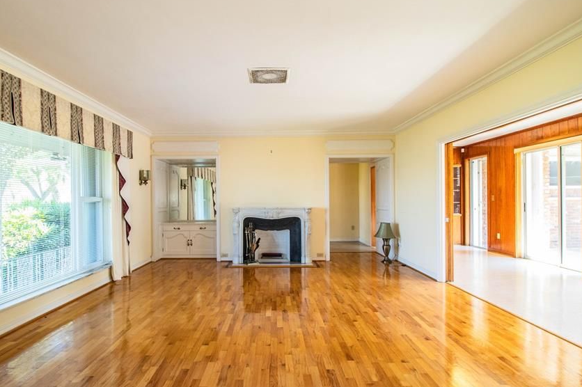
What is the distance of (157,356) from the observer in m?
2.27

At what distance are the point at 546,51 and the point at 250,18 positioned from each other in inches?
100

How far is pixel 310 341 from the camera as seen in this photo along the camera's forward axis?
259 centimetres

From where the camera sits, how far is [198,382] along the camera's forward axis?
6.36 feet

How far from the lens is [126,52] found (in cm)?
268

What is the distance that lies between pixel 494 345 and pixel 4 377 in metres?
3.70

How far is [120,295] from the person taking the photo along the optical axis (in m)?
3.77

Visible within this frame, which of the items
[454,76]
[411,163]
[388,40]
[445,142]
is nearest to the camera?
[388,40]

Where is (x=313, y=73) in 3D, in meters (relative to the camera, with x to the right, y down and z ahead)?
(0.22, -1.26, 3.32)

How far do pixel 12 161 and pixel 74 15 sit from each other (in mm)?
1663

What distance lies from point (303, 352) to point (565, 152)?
6205mm

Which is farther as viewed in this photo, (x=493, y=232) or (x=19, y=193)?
(x=493, y=232)

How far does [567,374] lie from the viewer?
7.27 feet

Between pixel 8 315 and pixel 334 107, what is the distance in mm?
4491

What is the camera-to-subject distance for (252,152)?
6110 millimetres

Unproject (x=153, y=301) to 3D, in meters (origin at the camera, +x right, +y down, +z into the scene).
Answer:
(-1.67, 1.31, 3.54)

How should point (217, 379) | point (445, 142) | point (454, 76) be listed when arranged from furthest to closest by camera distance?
point (445, 142)
point (454, 76)
point (217, 379)

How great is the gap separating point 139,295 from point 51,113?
2352 millimetres

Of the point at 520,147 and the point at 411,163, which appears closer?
the point at 411,163

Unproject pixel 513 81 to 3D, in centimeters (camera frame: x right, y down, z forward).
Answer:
(220, -111, 331)

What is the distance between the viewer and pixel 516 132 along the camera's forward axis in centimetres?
678

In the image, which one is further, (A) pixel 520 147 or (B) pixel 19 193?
(A) pixel 520 147

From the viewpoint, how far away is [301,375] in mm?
2062
